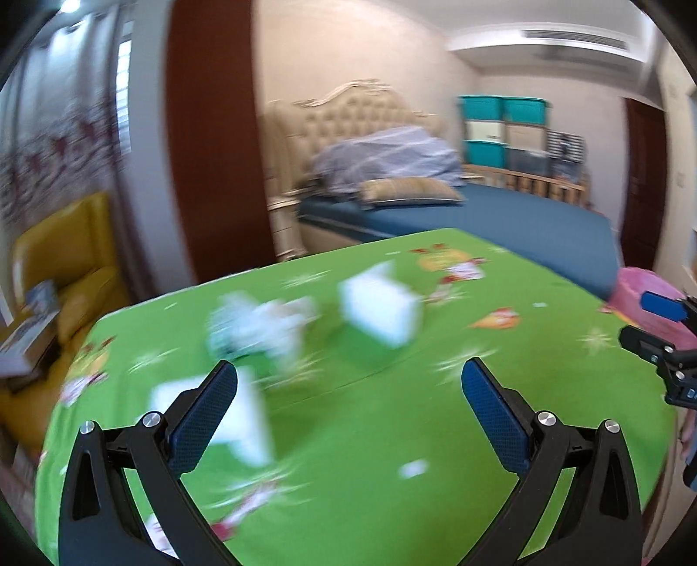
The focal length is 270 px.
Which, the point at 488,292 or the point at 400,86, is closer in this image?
the point at 488,292

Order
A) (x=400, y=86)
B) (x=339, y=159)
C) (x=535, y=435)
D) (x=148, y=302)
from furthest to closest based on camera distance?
1. (x=400, y=86)
2. (x=339, y=159)
3. (x=148, y=302)
4. (x=535, y=435)

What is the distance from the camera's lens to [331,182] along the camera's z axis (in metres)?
1.640

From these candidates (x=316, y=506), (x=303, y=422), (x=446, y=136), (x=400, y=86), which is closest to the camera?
(x=316, y=506)

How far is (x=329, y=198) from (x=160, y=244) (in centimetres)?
110.6

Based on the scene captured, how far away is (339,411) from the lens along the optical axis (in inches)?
8.10

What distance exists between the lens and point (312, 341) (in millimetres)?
288

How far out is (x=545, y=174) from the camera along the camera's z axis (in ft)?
7.584

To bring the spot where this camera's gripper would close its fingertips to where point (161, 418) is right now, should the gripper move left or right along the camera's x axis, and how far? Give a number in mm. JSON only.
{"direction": "left", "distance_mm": 57}

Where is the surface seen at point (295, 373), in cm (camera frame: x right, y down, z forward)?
(-5.3, 8.3, 24.7)

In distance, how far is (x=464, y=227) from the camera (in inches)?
40.33

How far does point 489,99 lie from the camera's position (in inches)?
95.04

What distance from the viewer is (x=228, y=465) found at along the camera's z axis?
0.158 m

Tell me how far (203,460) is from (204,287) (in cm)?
33.5

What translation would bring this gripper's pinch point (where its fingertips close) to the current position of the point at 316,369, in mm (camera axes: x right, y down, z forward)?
(-33, 44, 120)

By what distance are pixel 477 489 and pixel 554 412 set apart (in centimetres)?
10.4

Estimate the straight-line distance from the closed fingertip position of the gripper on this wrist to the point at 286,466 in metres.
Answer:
0.111

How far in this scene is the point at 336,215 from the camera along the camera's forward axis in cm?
155.9

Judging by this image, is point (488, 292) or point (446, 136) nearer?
point (488, 292)

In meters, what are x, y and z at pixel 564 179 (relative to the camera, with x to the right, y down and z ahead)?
(2.440, -1.240, 2.165)

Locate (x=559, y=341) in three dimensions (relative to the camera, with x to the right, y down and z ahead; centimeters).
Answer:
(24.4, 6.3, 24.0)

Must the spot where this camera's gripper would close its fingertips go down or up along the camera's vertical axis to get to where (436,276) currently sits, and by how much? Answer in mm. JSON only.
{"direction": "up", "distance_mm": 53}

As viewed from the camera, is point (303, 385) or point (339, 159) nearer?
point (303, 385)

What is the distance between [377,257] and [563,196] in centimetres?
308.8

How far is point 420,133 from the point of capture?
6.228 feet

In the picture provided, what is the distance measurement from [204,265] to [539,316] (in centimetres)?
75.6

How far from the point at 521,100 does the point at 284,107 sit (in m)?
2.697
